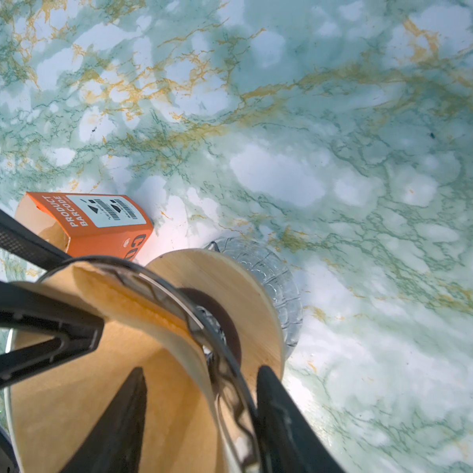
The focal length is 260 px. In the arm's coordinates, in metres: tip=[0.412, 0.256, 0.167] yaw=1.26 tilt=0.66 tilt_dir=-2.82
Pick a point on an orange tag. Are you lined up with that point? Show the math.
Orange tag: pixel (94, 221)
Going straight down, the gripper lands at: (234, 338)
Offset right in the picture ≈ -0.125 m
Offset up in the picture ≈ 0.064 m
Picture right, in the arm's axes = (cos(yaw), sin(yaw)) = (cos(1.26), sin(1.26)) = (0.306, 0.952)
Picture up, in the arm's axes = (-sin(yaw), cos(yaw)) = (-0.952, 0.306)
Move = offset right · picture right + offset up · picture up = -0.125 · (0.306, 0.952) + 0.064 · (-0.952, 0.306) = (-0.099, -0.099) m
New position = tip + move = (0.412, 0.256) + (-0.099, -0.099) = (0.313, 0.157) m
Distance to move = √((-0.099)² + (-0.099)²) = 0.140 m
Lined up (within 0.02 m)? 0.140 ≥ 0.02, so no
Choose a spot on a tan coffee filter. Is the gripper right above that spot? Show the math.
Tan coffee filter: pixel (86, 389)
Going straight down, the gripper lands at: (234, 338)
Offset right in the picture ≈ -0.058 m
Offset up in the picture ≈ -0.016 m
Picture right, in the arm's axes = (cos(yaw), sin(yaw)) = (cos(1.26), sin(1.26)) = (0.306, 0.952)
Picture up, in the arm's axes = (-sin(yaw), cos(yaw)) = (-0.952, 0.306)
Move = offset right · picture right + offset up · picture up = -0.058 · (0.306, 0.952) + (-0.016) · (-0.952, 0.306) = (-0.003, -0.060) m
New position = tip + move = (0.412, 0.256) + (-0.003, -0.060) = (0.409, 0.196) m
Distance to move = √((-0.003)² + (-0.060)²) = 0.060 m
Lined up (within 0.02 m)? 0.060 ≥ 0.02, so no
